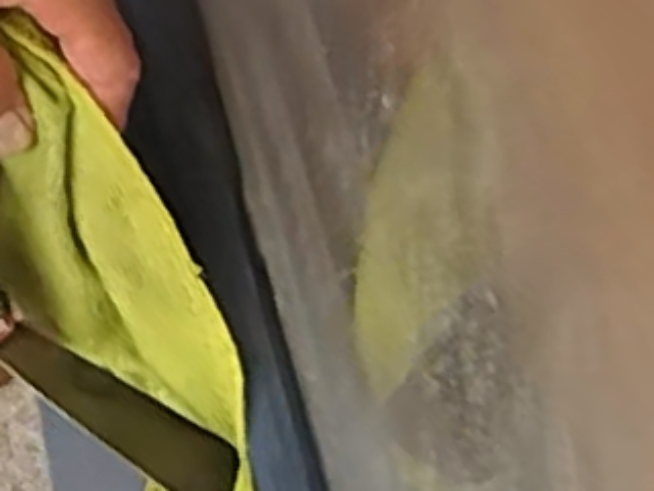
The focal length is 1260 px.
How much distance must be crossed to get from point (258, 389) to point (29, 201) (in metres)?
0.101

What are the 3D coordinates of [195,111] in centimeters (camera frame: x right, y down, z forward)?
(-5.1, -5.2, 48.6)

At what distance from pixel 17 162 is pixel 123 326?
6.8cm

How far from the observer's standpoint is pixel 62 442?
471 mm

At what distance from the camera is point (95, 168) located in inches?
16.09

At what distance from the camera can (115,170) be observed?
41.0 cm

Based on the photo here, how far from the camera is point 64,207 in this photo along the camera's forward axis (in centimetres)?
41.1

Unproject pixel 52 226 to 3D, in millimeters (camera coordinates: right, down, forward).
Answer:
(-91, -6, 411)

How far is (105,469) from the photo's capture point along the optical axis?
464 mm

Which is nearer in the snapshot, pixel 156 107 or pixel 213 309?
pixel 213 309

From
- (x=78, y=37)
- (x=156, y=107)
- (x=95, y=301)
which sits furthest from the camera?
(x=156, y=107)

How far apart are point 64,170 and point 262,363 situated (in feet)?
0.320

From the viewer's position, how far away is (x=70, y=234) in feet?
1.361

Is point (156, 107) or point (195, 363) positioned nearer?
point (195, 363)

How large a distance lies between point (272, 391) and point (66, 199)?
9.7 cm

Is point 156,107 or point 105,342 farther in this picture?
point 156,107

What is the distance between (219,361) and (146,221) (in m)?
0.054

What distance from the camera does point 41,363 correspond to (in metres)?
0.402

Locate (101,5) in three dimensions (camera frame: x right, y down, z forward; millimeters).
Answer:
(-70, -75, 383)

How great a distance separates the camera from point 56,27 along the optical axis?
0.386m

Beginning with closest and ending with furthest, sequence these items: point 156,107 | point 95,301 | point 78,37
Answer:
1. point 78,37
2. point 95,301
3. point 156,107

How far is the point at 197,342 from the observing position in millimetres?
425

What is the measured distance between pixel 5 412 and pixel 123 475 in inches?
11.54
